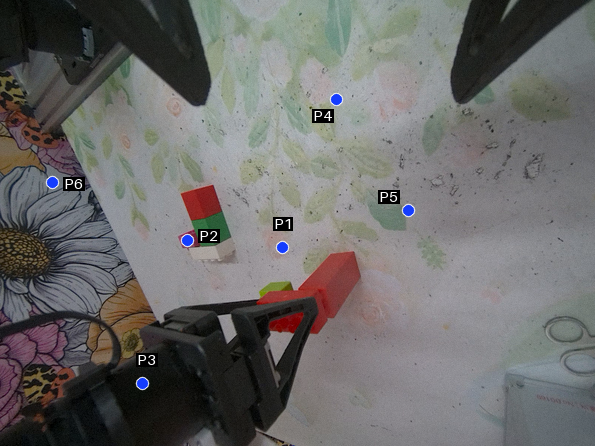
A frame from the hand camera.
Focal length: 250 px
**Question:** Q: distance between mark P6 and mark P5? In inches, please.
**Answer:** 29.3

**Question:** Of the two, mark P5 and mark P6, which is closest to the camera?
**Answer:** mark P5

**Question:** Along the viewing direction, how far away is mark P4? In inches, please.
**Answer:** 9.6

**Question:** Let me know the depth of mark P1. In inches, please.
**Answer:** 13.7

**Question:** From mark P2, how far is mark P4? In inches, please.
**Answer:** 11.6

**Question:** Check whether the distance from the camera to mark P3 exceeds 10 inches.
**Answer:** no

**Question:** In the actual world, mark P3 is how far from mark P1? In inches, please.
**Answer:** 8.7

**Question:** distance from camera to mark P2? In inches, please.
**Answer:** 16.0

